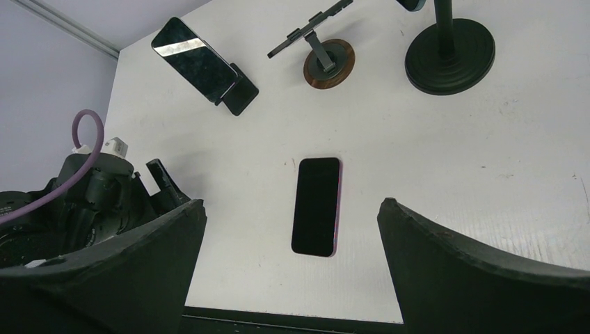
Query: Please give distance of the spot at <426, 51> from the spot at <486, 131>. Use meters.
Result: 0.141
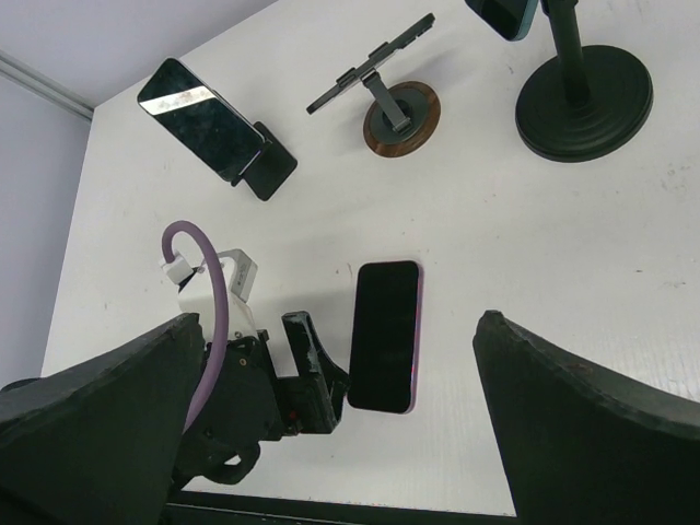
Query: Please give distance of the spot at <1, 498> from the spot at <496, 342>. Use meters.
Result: 0.112
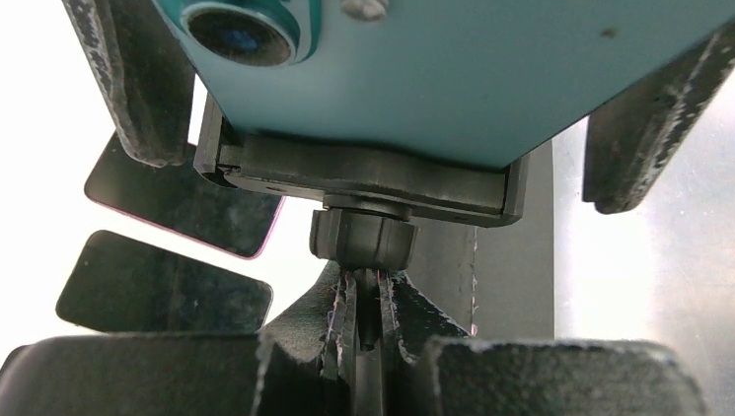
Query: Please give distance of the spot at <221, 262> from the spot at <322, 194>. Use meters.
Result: 0.239
